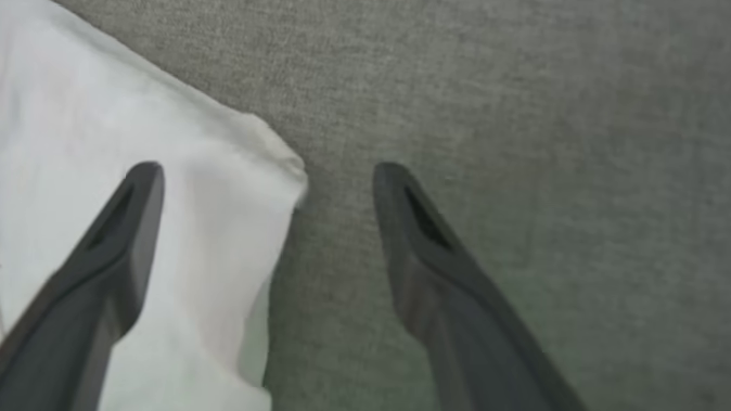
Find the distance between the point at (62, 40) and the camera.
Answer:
It's 130 mm away.
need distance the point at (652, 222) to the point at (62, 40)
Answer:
They're about 159 mm apart.
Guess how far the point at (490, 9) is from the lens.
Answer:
Roughly 146 mm.
